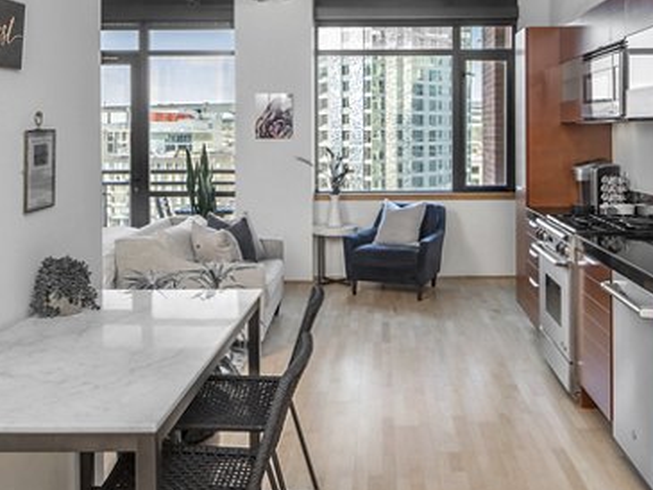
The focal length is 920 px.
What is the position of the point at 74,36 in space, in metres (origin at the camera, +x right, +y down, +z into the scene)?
(-0.90, -0.75, 3.35)

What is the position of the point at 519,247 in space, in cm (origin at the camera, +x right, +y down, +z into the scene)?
(161, 2, 759)

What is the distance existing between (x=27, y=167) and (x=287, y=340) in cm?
381

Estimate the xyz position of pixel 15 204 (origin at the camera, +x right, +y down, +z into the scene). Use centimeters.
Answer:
(-95, -12, 288)

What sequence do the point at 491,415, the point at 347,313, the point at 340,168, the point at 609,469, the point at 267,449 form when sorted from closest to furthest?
the point at 267,449 < the point at 609,469 < the point at 491,415 < the point at 347,313 < the point at 340,168

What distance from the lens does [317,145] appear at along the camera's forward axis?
9370 millimetres

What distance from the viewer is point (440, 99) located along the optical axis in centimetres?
931

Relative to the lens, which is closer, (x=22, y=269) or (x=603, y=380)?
(x=22, y=269)

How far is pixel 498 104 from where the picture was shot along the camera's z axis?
30.2ft

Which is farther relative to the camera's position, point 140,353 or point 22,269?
point 22,269

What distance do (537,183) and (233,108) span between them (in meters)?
3.78

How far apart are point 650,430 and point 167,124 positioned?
22.8 feet

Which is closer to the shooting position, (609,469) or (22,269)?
(22,269)

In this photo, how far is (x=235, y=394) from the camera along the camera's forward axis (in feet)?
10.3

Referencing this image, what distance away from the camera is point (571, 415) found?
4.74 meters

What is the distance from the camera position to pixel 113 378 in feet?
7.36

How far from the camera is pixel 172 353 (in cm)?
247

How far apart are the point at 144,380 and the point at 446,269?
23.6 feet

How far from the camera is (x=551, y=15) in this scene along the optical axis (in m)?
8.68

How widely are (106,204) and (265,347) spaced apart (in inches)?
154

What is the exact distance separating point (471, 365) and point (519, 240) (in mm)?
1994

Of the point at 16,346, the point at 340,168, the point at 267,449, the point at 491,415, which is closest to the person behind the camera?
the point at 267,449

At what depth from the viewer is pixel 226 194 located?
9684 millimetres
